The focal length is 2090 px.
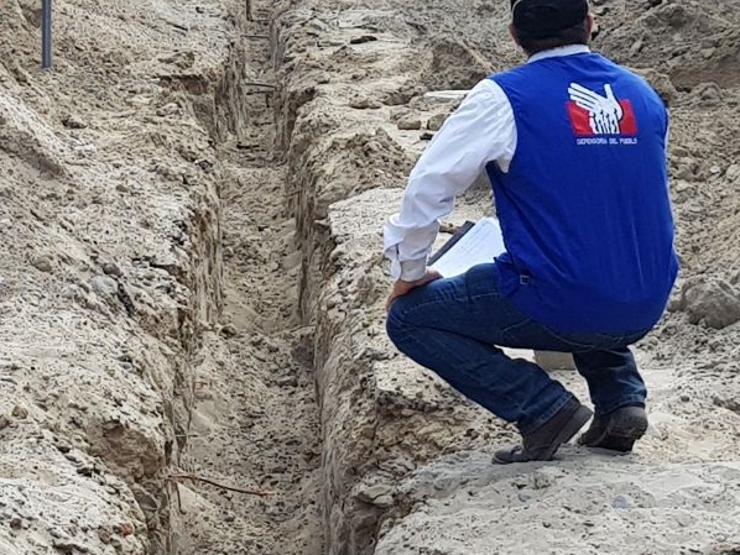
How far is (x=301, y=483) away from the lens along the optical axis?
825cm

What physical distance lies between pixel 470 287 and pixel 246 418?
391cm

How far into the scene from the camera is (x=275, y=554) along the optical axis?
24.5 feet

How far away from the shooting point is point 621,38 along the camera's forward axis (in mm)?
19988

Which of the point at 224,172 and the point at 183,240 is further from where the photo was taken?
the point at 224,172

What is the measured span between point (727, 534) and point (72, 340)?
3.05 meters

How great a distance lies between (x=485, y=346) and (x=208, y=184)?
278 inches

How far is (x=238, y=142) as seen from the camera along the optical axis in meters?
18.8

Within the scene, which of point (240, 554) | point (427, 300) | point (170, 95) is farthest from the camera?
point (170, 95)

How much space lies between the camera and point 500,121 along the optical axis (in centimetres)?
542

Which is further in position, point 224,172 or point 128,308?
point 224,172

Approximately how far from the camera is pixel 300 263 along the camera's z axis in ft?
41.4

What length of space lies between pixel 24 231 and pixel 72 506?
11.8 feet

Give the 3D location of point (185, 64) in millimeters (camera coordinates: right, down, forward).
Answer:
(-1542, -1776, 17358)

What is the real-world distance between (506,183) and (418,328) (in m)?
0.50

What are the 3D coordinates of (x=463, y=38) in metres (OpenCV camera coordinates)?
(0.97, -2.49, 21.84)

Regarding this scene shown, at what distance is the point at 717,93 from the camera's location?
16.4 metres

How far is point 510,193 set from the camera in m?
5.51

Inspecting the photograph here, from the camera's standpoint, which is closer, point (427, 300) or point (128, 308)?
point (427, 300)

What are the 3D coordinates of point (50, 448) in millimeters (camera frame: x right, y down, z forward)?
(-923, 493, 5988)

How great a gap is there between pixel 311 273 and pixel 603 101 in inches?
216

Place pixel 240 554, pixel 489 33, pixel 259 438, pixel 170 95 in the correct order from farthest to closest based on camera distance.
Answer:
1. pixel 489 33
2. pixel 170 95
3. pixel 259 438
4. pixel 240 554

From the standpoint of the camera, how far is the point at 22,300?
800 cm
